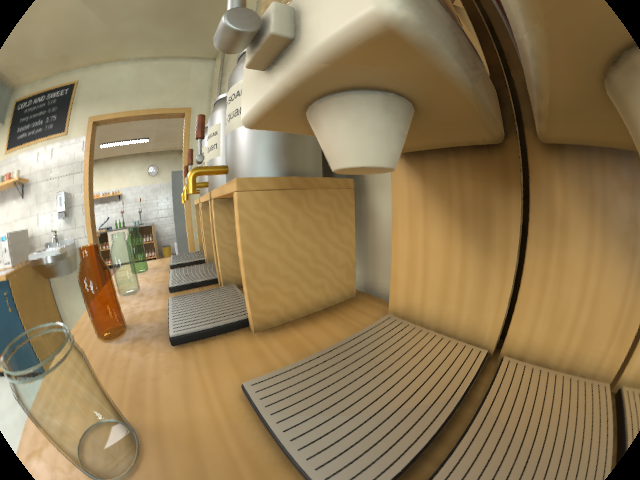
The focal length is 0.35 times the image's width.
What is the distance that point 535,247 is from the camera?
16.5 cm

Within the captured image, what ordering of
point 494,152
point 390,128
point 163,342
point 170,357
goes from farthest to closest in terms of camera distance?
point 163,342 > point 170,357 > point 494,152 > point 390,128

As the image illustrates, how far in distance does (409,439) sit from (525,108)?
1.134 ft

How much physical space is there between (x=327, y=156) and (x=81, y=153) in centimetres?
249.0

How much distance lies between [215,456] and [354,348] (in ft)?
0.69

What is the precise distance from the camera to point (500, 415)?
113 mm

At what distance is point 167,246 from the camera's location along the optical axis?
15.354 feet

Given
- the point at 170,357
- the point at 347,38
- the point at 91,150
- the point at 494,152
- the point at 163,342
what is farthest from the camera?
the point at 91,150

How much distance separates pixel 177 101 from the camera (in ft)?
5.22

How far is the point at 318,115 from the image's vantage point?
126 mm

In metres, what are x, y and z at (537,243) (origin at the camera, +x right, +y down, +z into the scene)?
(0.237, 0.004, 0.163)

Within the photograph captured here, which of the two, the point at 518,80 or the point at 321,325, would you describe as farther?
the point at 321,325

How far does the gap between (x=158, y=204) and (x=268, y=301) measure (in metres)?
6.09

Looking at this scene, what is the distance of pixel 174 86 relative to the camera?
5.018 ft

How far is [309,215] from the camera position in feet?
1.22

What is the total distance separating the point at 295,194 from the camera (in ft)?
1.16

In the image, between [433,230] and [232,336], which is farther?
[232,336]

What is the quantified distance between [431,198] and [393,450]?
0.29 meters

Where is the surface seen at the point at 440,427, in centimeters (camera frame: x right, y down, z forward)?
(10.7, 16.6, 12.9)

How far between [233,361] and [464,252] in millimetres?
337

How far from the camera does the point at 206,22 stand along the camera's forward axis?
3.541 ft

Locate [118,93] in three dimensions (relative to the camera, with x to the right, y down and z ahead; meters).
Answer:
(-1.931, -1.404, 1.187)

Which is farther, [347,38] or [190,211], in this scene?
[190,211]
